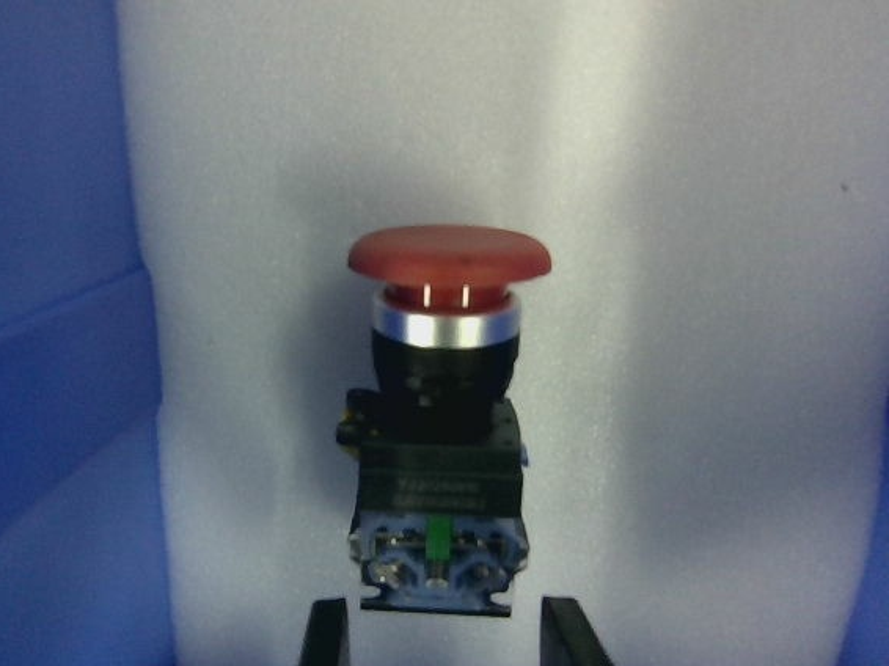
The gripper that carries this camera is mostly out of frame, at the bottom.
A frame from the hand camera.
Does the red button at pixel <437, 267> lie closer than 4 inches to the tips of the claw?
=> Yes.
